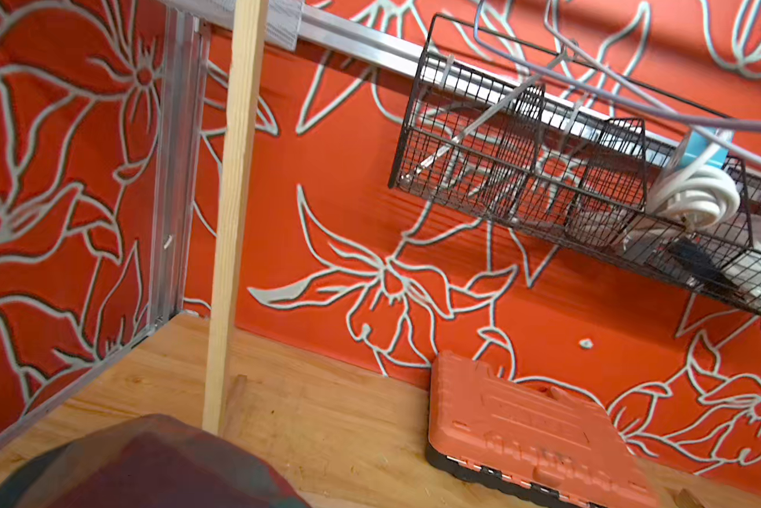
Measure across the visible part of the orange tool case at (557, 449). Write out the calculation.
Real size ≈ 26.6 cm
Edge pixels: (430, 406), (646, 480)
Apparent size = sqrt((646 - 430)^2 + (480 - 406)^2) = 228 px
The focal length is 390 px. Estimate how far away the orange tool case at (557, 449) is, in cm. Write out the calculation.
Distance from the camera = focal length * real size / apparent size = 390 * 26.6 / 228 = 45.5 cm
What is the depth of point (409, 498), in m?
0.407
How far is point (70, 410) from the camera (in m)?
0.373
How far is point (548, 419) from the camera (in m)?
0.513
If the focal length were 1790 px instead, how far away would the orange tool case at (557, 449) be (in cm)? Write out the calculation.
Distance from the camera = focal length * real size / apparent size = 1790 * 26.6 / 228 = 208.8 cm
